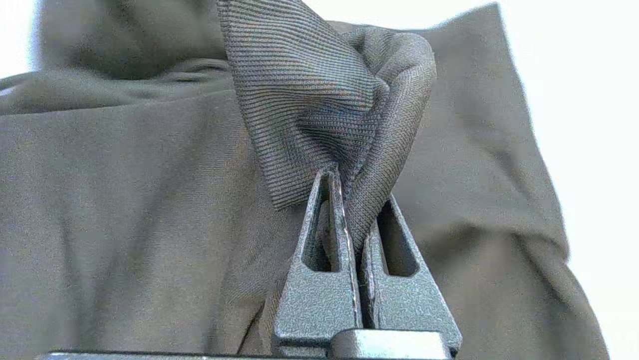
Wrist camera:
Q: How far apart are the spot at pixel x=17, y=28 and the spot at pixel x=483, y=253 in real space, point to point?
A: 45.2 centimetres
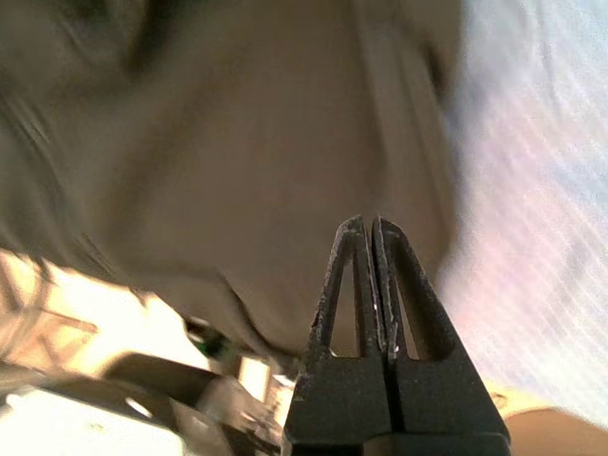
Q: How far apart are the spot at pixel x=481, y=151 and the spot at pixel x=551, y=151 in real space, point to point?
A: 2.9 centimetres
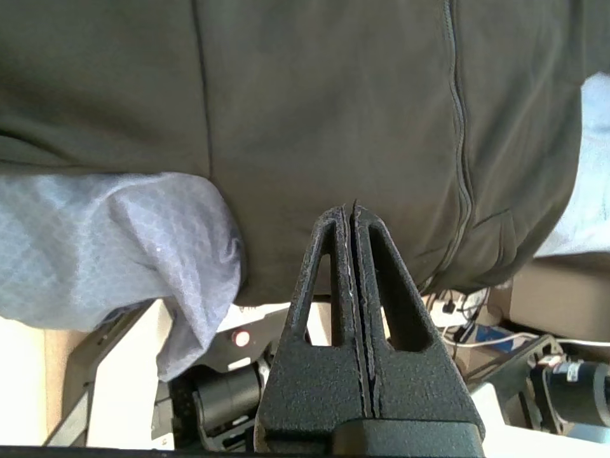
Q: How far apart are the spot at pixel x=255, y=70 and the spot at pixel x=558, y=90 in real space, point to point?
A: 43.1 centimetres
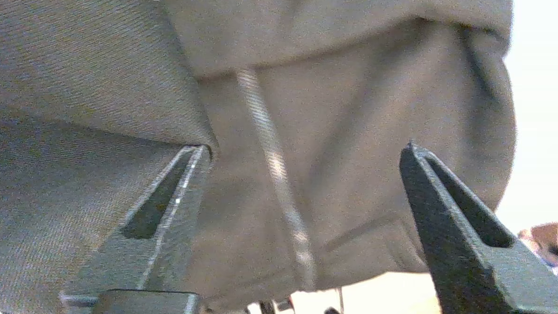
Q: How far apart are the spot at pixel x=73, y=132 and the spot at pixel x=433, y=41 in real space, point to point?
A: 30.9 centimetres
